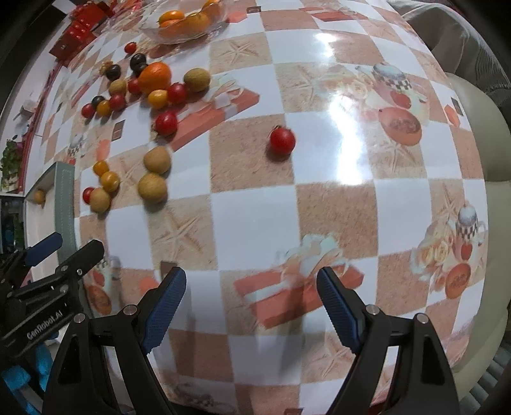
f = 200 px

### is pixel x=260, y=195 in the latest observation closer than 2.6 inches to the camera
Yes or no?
no

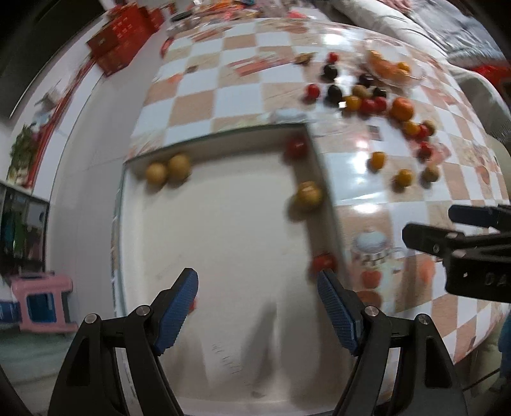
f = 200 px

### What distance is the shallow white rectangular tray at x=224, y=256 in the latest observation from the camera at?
7.3 inches

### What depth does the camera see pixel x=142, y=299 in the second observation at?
7.1 inches

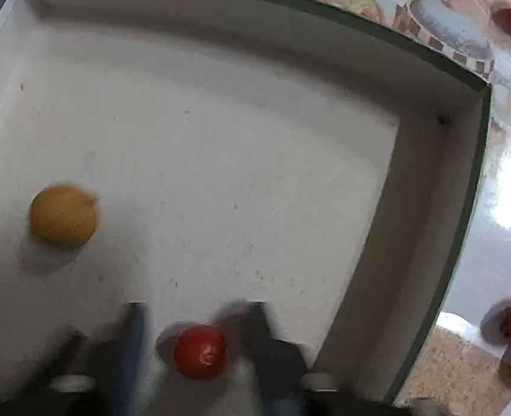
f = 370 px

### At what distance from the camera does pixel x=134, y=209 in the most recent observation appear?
5.5 inches

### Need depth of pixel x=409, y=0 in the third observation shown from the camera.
5.6 inches

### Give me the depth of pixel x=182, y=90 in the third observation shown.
5.6 inches

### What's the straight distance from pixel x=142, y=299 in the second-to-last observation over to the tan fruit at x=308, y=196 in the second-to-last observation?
8.1 inches

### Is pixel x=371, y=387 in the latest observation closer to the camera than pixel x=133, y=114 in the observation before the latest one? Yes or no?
yes

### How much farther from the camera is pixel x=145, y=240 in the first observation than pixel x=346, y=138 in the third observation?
1.2 inches

